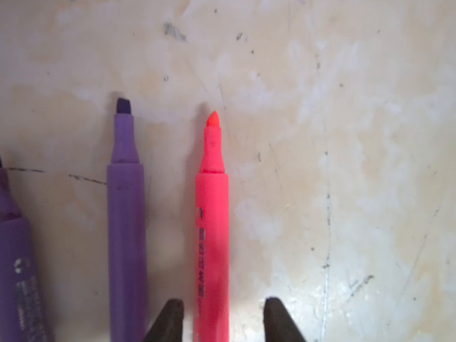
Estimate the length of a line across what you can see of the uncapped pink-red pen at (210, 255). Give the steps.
True size ≈ 1.4 cm
Edges: (196, 255), (229, 255)
Size in the image = 229 − 196 = 33 px
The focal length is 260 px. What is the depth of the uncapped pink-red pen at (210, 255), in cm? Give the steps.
Depth = focal length × true size ÷ size in the image = 260 × 1.4 ÷ 33 = 11.0 cm
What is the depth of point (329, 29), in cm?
13.4
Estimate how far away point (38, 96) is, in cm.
11.0
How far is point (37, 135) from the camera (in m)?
0.11
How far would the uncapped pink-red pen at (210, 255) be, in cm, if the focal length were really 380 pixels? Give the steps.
Depth = focal length × true size ÷ size in the image = 380 × 1.4 ÷ 33 = 16.1 cm
